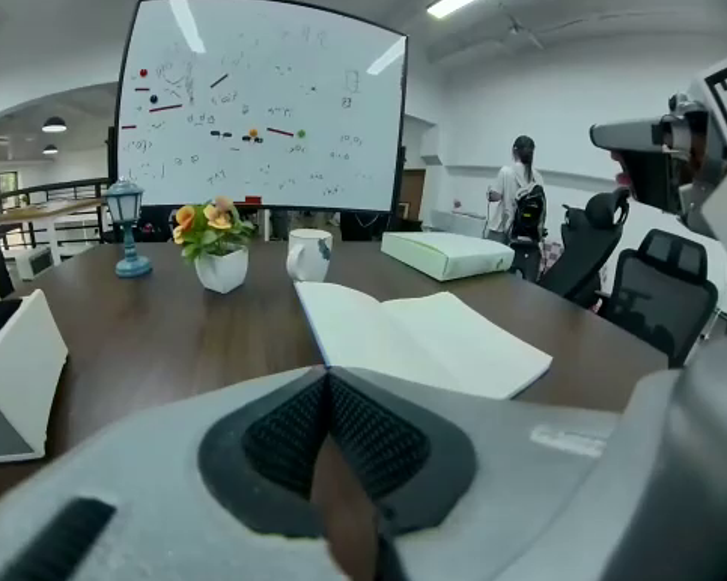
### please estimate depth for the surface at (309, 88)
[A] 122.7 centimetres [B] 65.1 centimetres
B

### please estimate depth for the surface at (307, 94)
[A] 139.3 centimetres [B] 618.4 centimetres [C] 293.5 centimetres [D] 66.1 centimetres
D

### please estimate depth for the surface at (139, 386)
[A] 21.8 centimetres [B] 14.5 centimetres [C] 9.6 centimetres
B

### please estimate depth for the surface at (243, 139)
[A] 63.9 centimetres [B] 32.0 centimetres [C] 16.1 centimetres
A

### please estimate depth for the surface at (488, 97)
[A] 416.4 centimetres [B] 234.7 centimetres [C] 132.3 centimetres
B

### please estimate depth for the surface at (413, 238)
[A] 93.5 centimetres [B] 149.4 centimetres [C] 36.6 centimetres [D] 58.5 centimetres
D

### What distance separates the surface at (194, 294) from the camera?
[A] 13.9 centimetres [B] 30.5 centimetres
B

